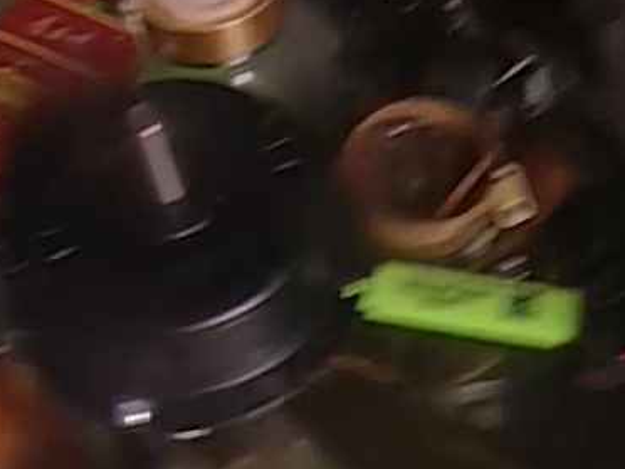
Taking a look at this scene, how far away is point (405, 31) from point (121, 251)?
0.197 m

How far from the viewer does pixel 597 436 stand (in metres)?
0.469

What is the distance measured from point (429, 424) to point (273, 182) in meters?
0.172

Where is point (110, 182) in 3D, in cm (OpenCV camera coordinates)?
(-6.0, -1.6, 28.6)

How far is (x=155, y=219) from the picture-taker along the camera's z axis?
0.265 meters

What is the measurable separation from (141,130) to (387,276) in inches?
4.36

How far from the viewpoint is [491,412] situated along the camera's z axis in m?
0.411

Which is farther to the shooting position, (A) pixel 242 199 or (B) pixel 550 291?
(B) pixel 550 291

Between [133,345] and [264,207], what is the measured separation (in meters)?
0.052

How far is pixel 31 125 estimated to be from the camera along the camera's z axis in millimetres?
343

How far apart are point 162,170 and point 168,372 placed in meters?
0.057

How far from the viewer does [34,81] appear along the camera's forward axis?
366 millimetres

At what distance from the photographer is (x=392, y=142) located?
13.81 inches

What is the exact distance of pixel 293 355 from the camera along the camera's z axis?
277 mm

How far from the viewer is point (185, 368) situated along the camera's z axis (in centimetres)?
26.9

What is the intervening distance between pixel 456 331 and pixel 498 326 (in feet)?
0.047

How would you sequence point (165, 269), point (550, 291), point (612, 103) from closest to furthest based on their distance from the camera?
point (165, 269) < point (550, 291) < point (612, 103)

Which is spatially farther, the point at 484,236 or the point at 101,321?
the point at 484,236

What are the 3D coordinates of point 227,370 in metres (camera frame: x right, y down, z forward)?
(-0.024, 0.039, 0.273)

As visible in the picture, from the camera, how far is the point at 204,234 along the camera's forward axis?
0.858 ft

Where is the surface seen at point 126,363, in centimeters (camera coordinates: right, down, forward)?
(-5.1, 3.6, 26.6)

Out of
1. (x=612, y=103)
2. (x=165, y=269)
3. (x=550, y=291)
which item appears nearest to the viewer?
(x=165, y=269)

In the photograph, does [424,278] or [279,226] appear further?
[424,278]
